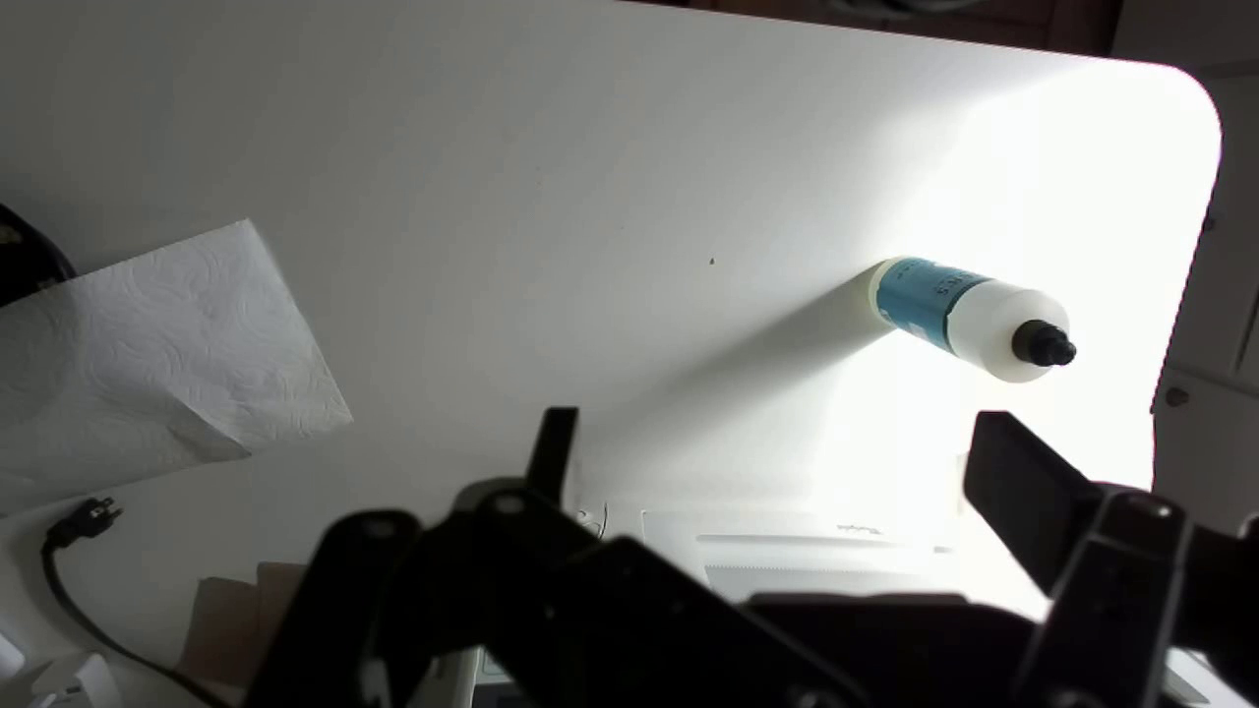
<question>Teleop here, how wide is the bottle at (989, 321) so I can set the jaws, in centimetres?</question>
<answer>Around 5.7 cm</answer>
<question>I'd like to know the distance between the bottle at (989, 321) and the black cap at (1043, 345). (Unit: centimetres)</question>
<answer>Around 3.4 cm</answer>
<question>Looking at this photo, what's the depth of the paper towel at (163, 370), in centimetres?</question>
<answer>Around 56.1 cm</answer>
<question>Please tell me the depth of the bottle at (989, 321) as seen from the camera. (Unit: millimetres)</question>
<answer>Around 454 mm</answer>
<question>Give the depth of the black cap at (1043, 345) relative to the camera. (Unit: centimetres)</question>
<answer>Around 43.2 cm</answer>
